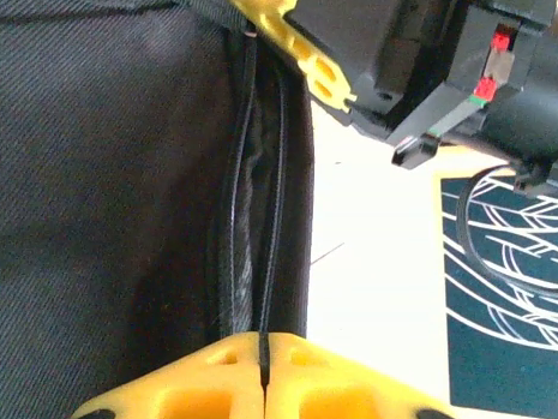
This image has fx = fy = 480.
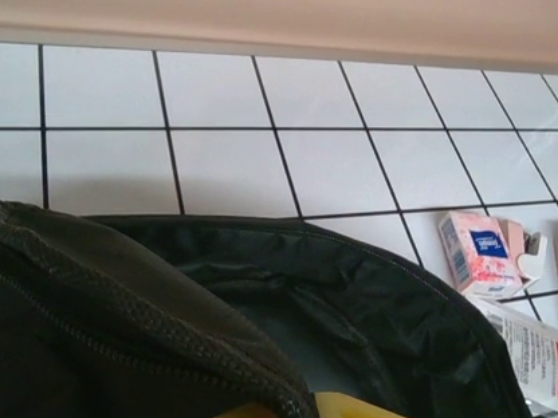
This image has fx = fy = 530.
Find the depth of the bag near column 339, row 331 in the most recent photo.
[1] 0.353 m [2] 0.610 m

[1] 0.353 m

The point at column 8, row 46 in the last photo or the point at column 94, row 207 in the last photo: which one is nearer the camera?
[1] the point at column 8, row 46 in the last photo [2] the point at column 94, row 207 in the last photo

[2] the point at column 94, row 207 in the last photo

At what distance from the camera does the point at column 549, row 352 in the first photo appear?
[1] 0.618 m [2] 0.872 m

[1] 0.618 m

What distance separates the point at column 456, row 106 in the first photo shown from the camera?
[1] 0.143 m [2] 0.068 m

[1] 0.143 m

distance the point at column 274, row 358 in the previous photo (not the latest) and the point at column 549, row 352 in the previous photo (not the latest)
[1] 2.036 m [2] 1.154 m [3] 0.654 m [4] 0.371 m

[3] 0.654 m

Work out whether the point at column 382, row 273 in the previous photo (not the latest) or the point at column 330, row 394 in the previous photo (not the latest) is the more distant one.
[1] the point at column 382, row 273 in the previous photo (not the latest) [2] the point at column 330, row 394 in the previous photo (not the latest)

[1] the point at column 382, row 273 in the previous photo (not the latest)

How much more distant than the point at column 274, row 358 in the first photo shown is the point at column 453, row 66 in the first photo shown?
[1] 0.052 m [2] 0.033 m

[1] 0.052 m

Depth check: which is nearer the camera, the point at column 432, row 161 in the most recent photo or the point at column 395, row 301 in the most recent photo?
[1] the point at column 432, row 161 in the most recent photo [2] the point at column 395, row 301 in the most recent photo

[2] the point at column 395, row 301 in the most recent photo

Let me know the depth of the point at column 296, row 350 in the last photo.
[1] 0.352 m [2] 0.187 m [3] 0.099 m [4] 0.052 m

[1] 0.352 m

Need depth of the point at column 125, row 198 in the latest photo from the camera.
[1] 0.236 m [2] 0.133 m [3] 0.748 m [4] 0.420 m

[4] 0.420 m

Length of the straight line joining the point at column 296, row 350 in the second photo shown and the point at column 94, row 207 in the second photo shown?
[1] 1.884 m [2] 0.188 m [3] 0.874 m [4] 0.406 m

[2] 0.188 m

